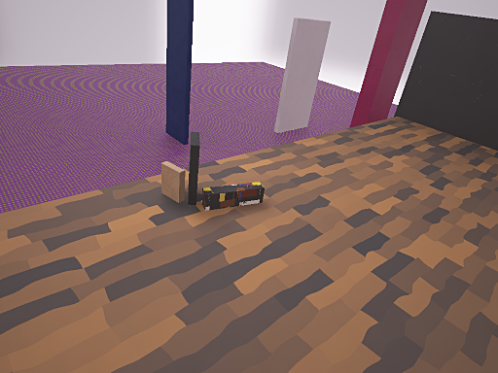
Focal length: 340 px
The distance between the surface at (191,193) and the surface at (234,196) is 7.5 centimetres.
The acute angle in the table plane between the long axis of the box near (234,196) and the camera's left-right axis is 25°.
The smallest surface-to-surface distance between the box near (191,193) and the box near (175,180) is 0.7 centimetres.
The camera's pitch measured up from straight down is 61°.
